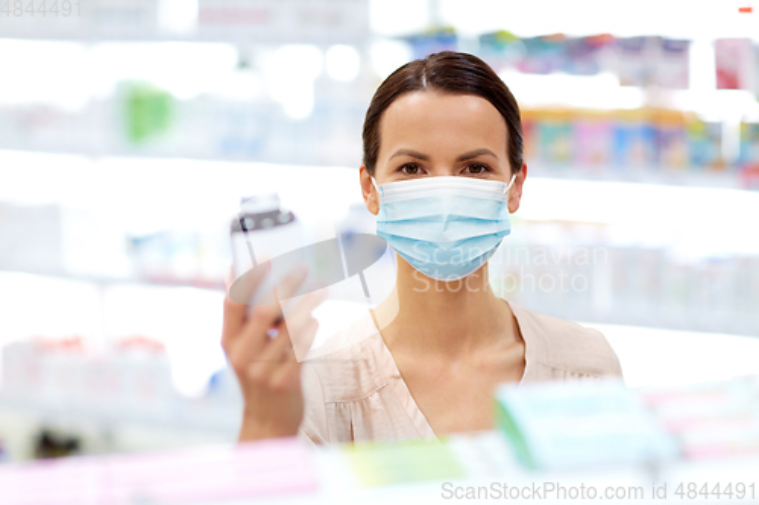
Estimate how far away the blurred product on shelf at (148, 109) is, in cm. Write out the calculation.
Endpoints: (139, 82), (139, 143)
Physical size: about 23.0 cm
Size in the image = 143 - 82 = 61 px
Focal length: about 760 px
Distance = focal length * physical size / size in the image = 760 * 23.0 / 61 = 286.6 cm
